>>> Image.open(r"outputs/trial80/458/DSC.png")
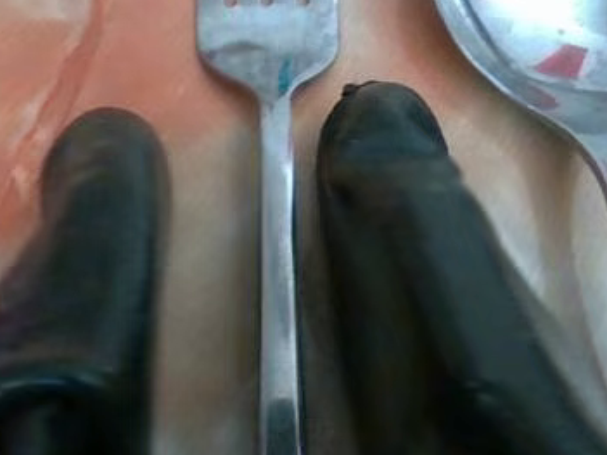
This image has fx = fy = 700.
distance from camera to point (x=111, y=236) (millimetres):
79
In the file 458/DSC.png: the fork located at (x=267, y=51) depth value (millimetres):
110
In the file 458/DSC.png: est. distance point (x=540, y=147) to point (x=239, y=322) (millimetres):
51
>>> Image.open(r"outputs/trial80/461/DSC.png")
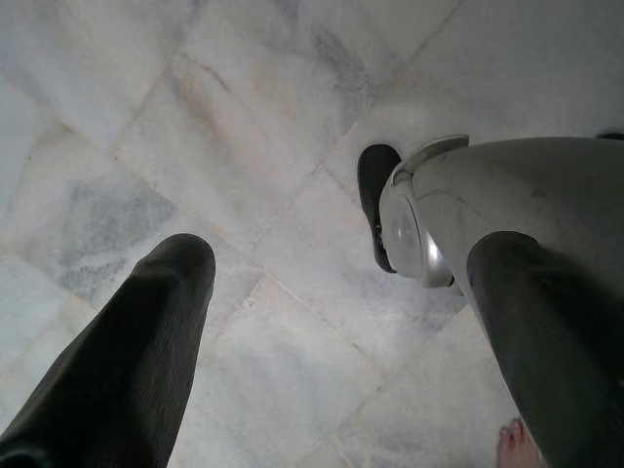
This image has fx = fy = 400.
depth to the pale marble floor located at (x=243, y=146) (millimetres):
581
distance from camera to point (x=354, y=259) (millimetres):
602
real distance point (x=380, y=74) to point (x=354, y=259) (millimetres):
266
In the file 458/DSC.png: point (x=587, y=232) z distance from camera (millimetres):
102
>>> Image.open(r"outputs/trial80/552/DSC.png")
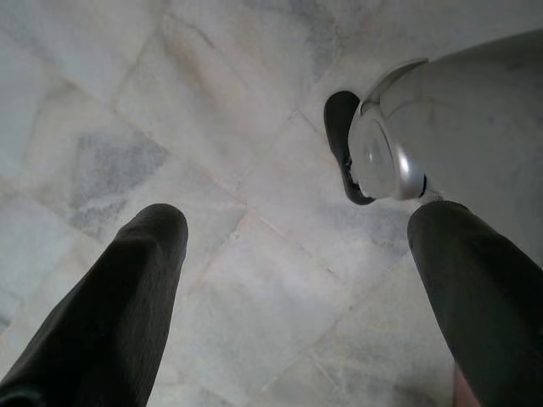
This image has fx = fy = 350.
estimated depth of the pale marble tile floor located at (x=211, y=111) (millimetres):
578
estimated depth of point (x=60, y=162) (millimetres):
632
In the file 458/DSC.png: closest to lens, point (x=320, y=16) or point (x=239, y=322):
point (x=239, y=322)
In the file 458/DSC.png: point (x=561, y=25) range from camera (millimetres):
116
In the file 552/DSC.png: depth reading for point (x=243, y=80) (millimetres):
562
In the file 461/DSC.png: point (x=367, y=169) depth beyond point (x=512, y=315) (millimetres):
476
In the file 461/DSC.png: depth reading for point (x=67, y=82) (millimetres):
588
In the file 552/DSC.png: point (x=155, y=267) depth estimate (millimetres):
74
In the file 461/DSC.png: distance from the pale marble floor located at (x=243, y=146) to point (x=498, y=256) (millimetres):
530
